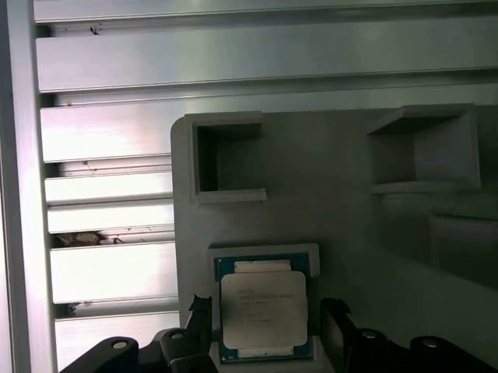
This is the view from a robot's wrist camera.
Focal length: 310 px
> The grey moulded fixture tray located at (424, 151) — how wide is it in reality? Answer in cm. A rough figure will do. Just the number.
5
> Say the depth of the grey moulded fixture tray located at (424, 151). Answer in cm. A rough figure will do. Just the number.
16
